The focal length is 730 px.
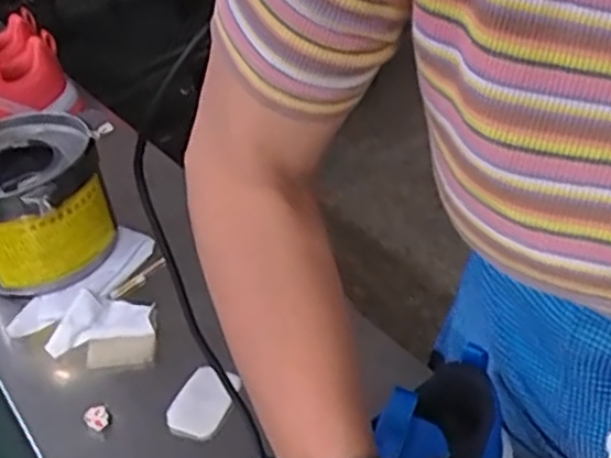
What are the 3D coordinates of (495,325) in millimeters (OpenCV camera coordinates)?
(117, 59, 453)

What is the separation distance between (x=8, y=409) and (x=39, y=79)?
422 mm

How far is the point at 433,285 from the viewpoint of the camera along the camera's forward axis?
161.1 cm

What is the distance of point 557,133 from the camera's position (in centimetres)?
24.1

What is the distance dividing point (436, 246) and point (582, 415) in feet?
4.392

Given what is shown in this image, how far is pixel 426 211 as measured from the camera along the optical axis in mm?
1756

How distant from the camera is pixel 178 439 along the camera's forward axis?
0.529m

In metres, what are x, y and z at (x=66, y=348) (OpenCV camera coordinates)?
(-0.196, 0.098, 0.597)

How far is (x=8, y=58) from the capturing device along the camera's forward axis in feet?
2.783

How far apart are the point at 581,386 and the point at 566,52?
0.763ft

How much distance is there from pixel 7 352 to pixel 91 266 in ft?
0.340

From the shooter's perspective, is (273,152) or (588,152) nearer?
(588,152)

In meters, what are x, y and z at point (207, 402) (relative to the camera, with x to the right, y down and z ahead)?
(-0.071, 0.126, 0.533)

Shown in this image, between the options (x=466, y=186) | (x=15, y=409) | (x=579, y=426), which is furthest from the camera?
(x=15, y=409)

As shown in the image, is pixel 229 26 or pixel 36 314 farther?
pixel 36 314

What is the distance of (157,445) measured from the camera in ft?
1.735

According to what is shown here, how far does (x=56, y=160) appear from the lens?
2.113ft

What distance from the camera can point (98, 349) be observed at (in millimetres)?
594

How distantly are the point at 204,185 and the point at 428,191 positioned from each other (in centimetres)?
149.1

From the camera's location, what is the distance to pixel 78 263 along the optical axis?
64.5 centimetres

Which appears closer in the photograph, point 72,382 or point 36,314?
point 72,382

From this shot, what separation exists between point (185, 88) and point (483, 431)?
1644 millimetres

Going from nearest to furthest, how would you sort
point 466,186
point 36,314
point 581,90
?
point 581,90 → point 466,186 → point 36,314
